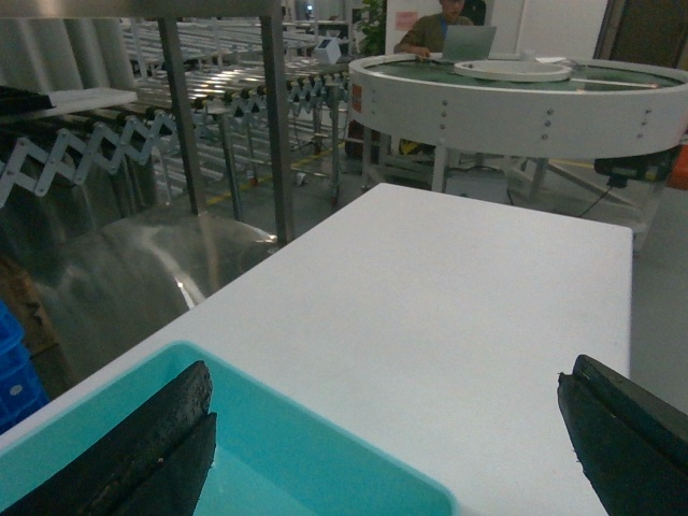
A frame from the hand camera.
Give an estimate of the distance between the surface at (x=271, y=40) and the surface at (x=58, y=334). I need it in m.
About 0.836 m

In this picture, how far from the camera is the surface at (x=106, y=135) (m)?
About 1.400 m

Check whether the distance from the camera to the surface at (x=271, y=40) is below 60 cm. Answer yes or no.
No

